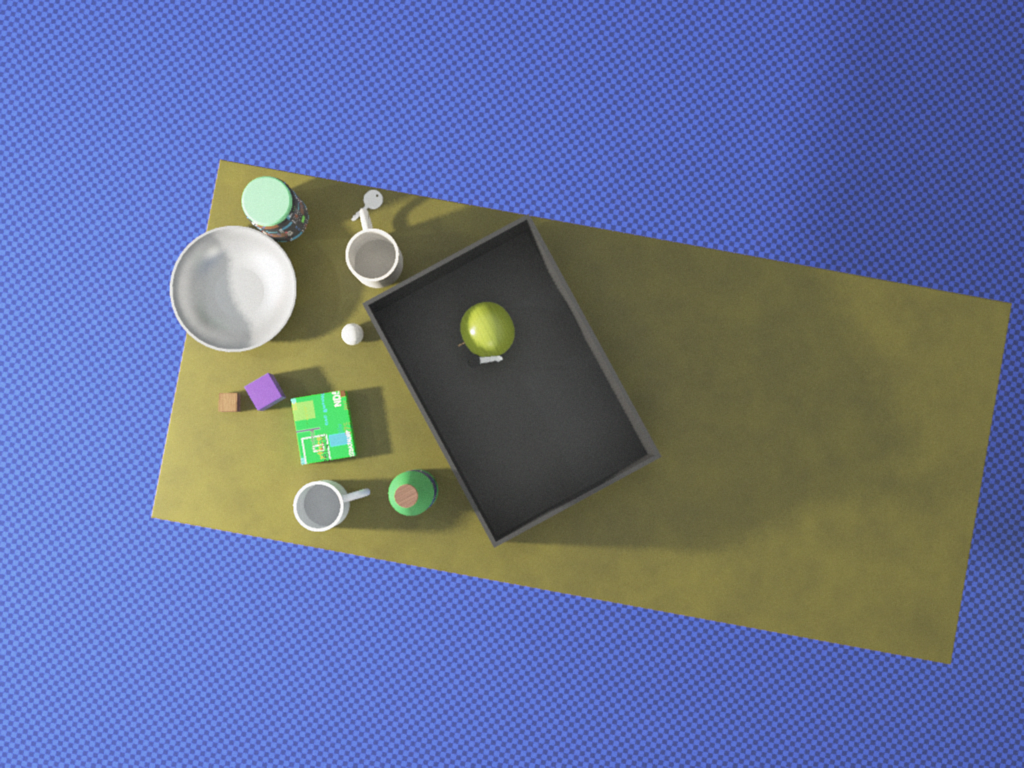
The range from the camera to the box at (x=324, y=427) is two hundred five centimetres.
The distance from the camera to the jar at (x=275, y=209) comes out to one hundred ninety-three centimetres.
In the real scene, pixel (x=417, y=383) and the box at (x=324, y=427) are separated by fifteen centimetres, point to point.
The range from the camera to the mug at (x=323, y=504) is two hundred six centimetres.
